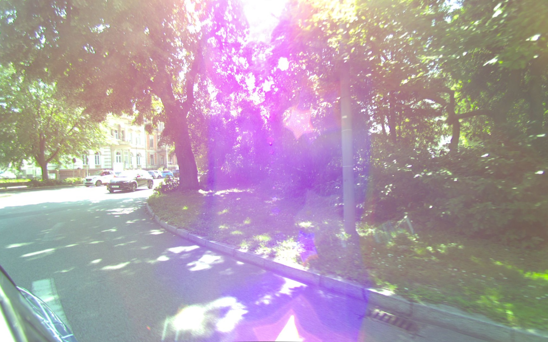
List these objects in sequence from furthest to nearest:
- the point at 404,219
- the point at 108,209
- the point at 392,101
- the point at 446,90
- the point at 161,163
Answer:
the point at 161,163 → the point at 108,209 → the point at 392,101 → the point at 446,90 → the point at 404,219

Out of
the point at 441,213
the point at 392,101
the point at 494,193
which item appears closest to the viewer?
the point at 494,193

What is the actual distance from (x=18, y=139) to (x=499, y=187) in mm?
34426

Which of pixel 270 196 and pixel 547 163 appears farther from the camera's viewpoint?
pixel 270 196

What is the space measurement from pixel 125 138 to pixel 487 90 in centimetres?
6055

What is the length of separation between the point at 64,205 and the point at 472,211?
1579 centimetres

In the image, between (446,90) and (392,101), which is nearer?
(446,90)

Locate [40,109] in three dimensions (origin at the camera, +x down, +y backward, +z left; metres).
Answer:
(-5.60, -26.94, 21.69)

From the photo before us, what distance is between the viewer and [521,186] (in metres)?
4.21

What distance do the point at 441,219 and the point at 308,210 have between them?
3.75m

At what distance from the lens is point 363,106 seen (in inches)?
380

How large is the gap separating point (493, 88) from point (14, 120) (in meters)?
34.2

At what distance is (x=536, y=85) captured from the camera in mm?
7269

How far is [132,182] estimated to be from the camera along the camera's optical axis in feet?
65.1

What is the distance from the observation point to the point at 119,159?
56777 millimetres

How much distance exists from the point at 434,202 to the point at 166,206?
8.20 m

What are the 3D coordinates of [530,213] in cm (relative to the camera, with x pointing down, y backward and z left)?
(65, -439, -402)

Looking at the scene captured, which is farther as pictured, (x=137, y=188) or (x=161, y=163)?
(x=161, y=163)

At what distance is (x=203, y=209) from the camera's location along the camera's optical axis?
9.48m

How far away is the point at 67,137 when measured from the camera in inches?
1119

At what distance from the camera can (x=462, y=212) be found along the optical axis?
4.72 meters

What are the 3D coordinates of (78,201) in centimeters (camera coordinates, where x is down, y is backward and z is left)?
(161, -1515, 1016)

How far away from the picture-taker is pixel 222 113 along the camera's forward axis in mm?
22769
